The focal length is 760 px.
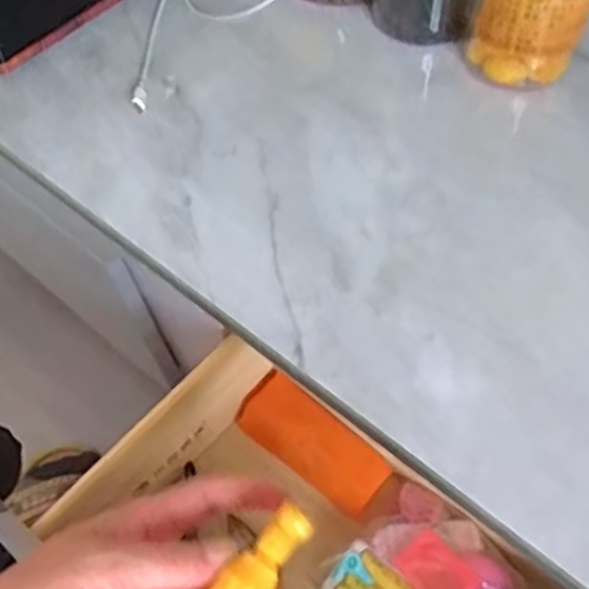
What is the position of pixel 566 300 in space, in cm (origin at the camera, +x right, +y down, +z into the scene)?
(17.0, 0.4, 48.6)

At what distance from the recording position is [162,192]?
524mm

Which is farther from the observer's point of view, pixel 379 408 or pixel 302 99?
pixel 302 99

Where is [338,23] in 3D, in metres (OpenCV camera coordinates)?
(0.037, -0.226, 0.633)

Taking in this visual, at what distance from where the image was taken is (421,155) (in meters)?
0.557

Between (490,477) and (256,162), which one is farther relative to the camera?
(256,162)

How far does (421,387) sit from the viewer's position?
45.1 centimetres

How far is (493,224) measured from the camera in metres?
0.519

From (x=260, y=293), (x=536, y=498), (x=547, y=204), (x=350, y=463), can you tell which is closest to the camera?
(x=536, y=498)

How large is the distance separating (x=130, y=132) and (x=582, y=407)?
13.92 inches

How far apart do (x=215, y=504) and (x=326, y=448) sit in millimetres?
224

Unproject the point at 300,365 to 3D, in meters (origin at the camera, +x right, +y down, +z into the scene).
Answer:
(0.003, 0.042, 0.453)

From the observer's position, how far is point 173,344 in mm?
689

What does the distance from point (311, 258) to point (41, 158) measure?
0.681 ft

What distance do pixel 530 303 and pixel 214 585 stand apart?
26.3 centimetres

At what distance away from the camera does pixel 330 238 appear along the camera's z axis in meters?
0.504

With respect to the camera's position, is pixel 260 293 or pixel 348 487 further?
pixel 348 487

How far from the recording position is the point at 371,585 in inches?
20.81

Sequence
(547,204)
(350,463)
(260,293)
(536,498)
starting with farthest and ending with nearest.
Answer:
(350,463) → (547,204) → (260,293) → (536,498)

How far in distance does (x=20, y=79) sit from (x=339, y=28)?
0.854 ft

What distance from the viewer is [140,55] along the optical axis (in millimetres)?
586

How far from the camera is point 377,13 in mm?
616

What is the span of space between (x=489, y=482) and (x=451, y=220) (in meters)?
0.181
